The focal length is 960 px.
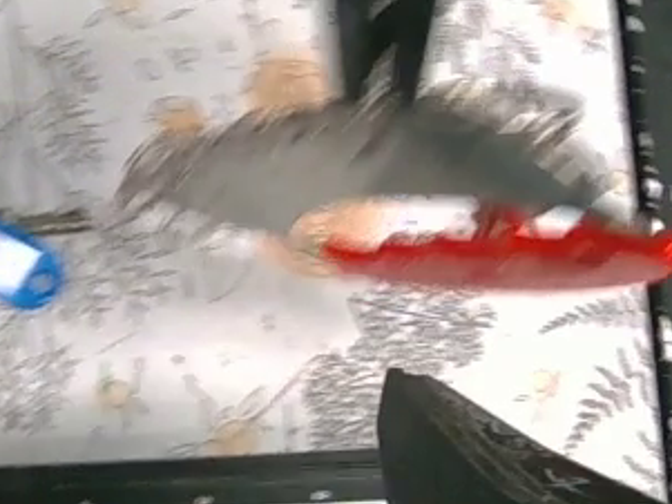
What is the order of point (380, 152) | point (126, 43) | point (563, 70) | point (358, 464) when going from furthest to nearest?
point (563, 70), point (126, 43), point (358, 464), point (380, 152)

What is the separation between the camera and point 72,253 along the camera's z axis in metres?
0.30

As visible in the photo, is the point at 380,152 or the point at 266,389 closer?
the point at 380,152

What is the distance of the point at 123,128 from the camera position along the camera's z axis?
31.4 cm

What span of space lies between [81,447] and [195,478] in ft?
0.14

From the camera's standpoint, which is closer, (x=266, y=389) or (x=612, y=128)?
(x=266, y=389)

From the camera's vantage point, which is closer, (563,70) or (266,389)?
(266,389)

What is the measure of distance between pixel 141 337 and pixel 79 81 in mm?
88

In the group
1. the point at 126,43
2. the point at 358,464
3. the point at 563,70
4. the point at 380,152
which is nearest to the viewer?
the point at 380,152

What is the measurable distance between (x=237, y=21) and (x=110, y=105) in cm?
5.2

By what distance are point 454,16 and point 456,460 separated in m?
0.25

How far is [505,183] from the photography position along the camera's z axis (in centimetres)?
16.3

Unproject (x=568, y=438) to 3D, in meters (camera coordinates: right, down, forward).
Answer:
(0.074, 0.062, 0.330)

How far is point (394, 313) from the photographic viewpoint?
0.32 m

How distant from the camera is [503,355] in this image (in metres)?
0.33

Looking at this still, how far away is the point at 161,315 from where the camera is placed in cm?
30.8

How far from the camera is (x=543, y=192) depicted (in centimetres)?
16.7

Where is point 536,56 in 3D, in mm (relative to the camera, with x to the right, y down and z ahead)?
(67, -67, 345)

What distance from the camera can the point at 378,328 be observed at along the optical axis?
0.32m

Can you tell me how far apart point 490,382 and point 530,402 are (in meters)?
0.01

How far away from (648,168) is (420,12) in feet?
0.79

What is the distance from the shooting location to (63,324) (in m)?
0.30

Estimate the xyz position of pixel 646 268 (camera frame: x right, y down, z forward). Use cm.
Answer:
(5.8, 0.3, 19.5)
